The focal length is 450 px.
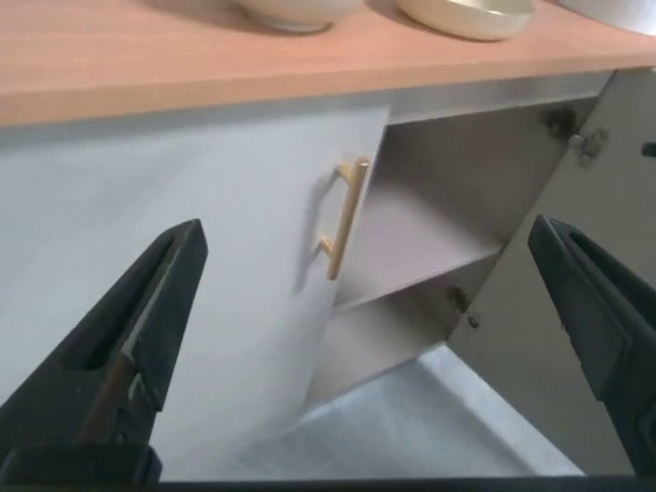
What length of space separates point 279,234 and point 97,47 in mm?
202

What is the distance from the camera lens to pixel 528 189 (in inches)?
27.43

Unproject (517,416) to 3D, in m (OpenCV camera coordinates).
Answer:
(0.425, 0.381, 0.978)

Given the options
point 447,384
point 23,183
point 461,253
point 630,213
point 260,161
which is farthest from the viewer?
point 447,384

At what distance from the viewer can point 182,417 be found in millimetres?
533

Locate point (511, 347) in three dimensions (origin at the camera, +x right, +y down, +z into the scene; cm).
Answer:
(34.1, 18.8, 81.1)

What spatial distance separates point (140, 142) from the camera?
0.846ft

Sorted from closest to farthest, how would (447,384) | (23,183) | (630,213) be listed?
(23,183) → (630,213) → (447,384)

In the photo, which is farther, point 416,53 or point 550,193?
point 550,193

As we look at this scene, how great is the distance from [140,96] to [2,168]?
3.09 inches

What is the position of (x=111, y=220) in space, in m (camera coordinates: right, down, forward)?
(-0.137, -0.016, 0.285)

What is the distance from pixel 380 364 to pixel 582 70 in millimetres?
613

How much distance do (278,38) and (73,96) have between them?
141mm

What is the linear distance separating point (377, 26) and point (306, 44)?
3.85 inches

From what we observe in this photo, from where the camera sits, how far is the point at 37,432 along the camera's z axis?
2.51 inches

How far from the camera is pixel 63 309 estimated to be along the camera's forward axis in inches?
12.41

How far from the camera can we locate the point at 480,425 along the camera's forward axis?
3.108 ft

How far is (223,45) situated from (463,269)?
0.69 metres

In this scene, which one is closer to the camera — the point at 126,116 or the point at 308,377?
the point at 126,116

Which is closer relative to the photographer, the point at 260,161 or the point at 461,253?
the point at 260,161

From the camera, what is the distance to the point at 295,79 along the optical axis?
10.71 inches

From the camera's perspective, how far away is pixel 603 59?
460 millimetres

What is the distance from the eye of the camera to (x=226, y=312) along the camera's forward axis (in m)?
0.43
